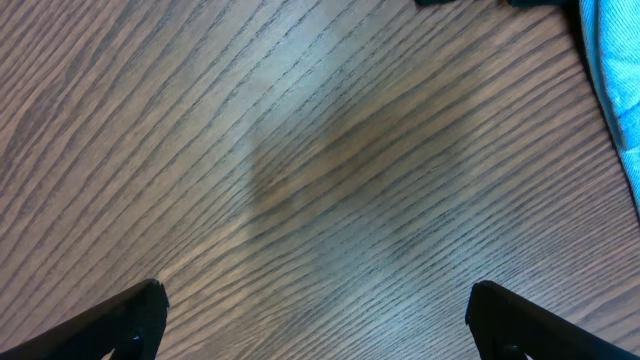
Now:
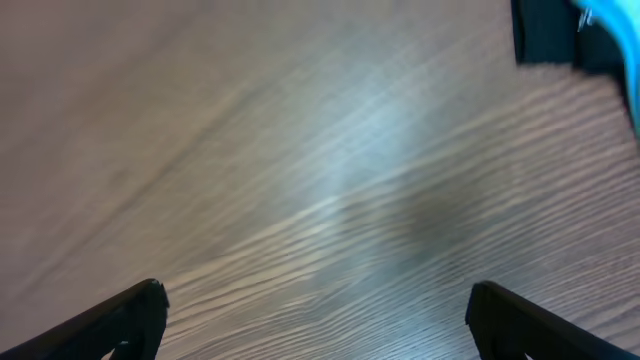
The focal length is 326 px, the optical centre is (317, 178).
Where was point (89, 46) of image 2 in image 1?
out of view
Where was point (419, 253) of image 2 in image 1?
[331, 294]
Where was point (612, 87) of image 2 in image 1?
[558, 19]
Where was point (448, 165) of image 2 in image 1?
[345, 175]
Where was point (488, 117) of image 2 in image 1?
[388, 95]
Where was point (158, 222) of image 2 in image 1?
out of view
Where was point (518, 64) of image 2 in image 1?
[419, 5]
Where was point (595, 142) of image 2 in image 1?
[540, 108]
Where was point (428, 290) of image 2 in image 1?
[351, 335]
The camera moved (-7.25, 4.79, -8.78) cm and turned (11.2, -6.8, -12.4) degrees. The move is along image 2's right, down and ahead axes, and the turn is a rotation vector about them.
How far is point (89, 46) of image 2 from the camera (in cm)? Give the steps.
Same point in image 1: out of view, so can't triangulate
Depth by eye ~ 33.6 cm
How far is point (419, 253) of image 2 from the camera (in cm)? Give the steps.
Same point in image 1: (331, 294)
Lens distortion: small
Corrected for the turn = (331, 294) rotated by (-11.2, 6.8, 12.4) degrees = (338, 378)
Parallax in y = 378 - 253 = 125 px
Pixels from centre = 378 - 178 = 200 px
Depth = (focal length * move down - pixels from centre * move ahead) / parallax = (326 * 4.79 - 200 * (-8.78)) / 125 = (1561.54 - (-1756)) / 125 = 3317.54 / 125 = 26.5 cm
